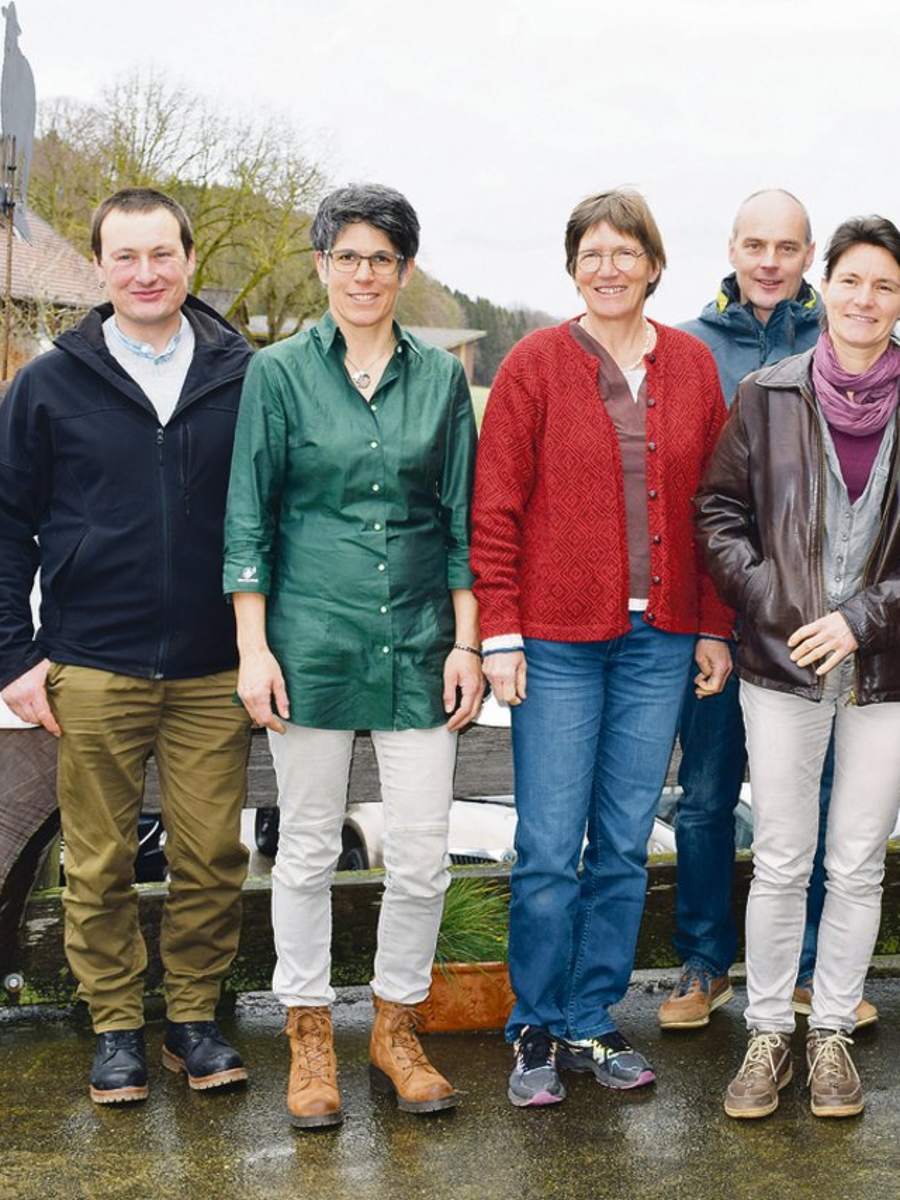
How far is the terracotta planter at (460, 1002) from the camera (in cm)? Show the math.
Endpoints: (418, 1005), (512, 1005)
Physical size ~ 24.0 cm
Apparent size = 512 - 418 = 94 px
Focal length ~ 1520 px
Distance from the camera = focal length * physical size / apparent size = 1520 * 24.0 / 94 = 388.1 cm
